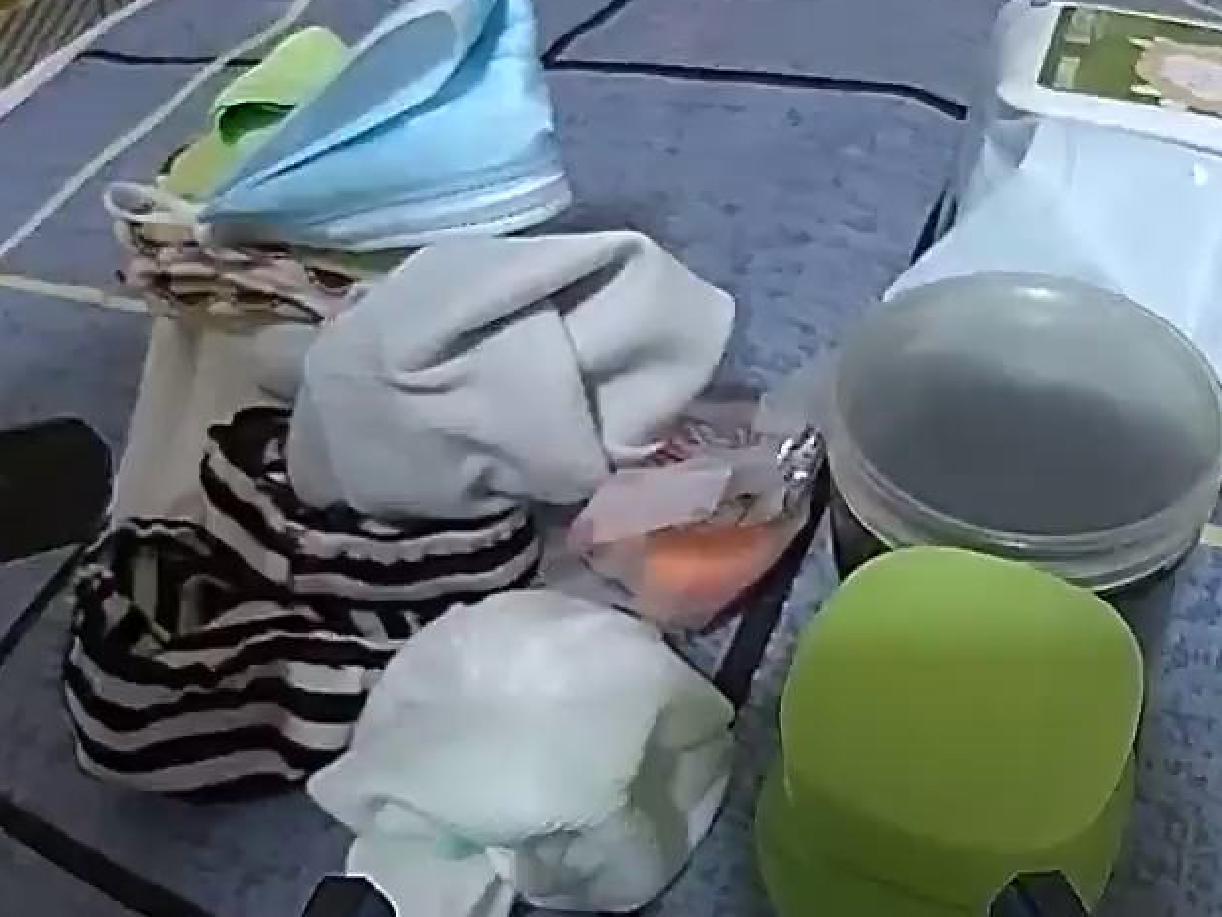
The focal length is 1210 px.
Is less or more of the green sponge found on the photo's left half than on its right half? less
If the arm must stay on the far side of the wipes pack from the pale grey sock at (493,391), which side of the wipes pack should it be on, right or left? right
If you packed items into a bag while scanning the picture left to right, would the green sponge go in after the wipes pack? no
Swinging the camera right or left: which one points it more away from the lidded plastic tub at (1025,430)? left
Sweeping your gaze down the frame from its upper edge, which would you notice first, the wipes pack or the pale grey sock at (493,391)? the wipes pack
